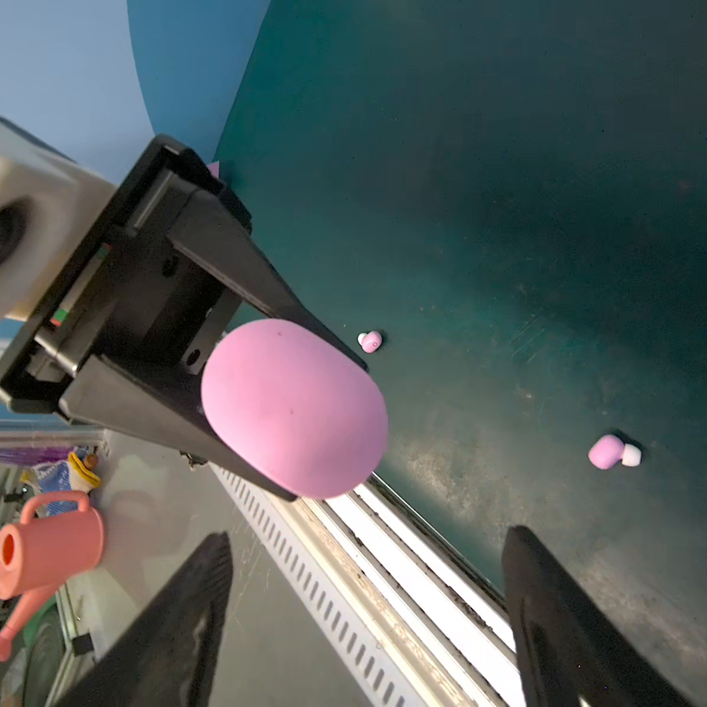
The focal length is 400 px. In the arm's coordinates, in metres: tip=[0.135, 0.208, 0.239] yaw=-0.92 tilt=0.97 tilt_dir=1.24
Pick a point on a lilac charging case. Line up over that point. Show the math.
Lilac charging case: at (293, 407)
Going straight down, the gripper lands at: (566, 482)
Error right in the image ≈ -0.014 m
Error up in the image ≈ 0.032 m
Image right, in the arm's axes = (cos(yaw), sin(yaw)) = (cos(-0.92), sin(-0.92)) = (0.606, -0.796)
Image up, in the arm's axes = (-sin(yaw), cos(yaw)) = (0.796, 0.606)
Move = error right × image right + error up × image up = -0.014 × (0.606, -0.796) + 0.032 × (0.796, 0.606) = (0.017, 0.031) m
Target = tip + move = (0.135, 0.208) + (0.017, 0.031) = (0.152, 0.239) m
Distance to move = √(0.017² + 0.031²) = 0.035 m
Lined up before the move (within 0.02 m)? 0.035 ≥ 0.02, so no
